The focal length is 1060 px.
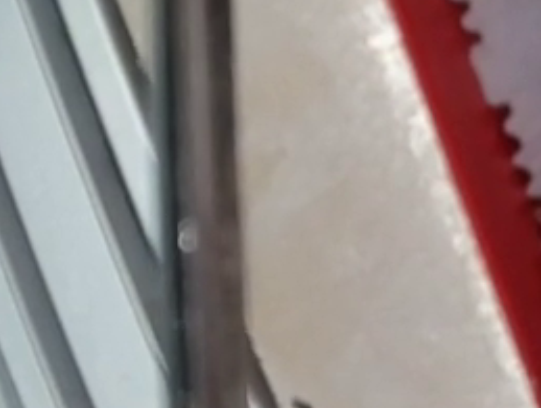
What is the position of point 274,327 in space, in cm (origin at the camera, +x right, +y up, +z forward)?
(0.1, -2.4, 20.7)

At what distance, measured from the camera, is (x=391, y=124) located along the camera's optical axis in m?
0.194

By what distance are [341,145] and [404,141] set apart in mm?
13

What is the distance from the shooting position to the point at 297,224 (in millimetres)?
204

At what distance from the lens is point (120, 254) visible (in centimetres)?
22.4

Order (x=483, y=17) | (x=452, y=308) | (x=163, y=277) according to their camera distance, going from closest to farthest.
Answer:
(x=483, y=17) < (x=452, y=308) < (x=163, y=277)

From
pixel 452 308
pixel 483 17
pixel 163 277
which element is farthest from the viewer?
pixel 163 277

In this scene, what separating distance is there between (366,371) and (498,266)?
0.075 m

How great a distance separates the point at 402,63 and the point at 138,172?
61 mm

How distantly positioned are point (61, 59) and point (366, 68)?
0.071 m

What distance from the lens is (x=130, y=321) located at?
0.732 feet

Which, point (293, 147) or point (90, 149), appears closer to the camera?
point (293, 147)

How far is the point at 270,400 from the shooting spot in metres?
0.209

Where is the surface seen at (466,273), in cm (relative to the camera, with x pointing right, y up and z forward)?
(3.5, -1.2, 18.8)

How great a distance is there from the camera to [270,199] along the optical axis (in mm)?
207

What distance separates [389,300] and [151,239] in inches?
2.12

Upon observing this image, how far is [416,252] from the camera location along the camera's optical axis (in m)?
0.192

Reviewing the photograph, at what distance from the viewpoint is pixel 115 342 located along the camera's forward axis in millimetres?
225

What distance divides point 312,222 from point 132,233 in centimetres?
4.2

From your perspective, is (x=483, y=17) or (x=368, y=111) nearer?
(x=483, y=17)

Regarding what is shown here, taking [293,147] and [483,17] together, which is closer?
[483,17]

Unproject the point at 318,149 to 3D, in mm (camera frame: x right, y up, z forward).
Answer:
(9, 10, 201)

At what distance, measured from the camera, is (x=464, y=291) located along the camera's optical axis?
188 mm
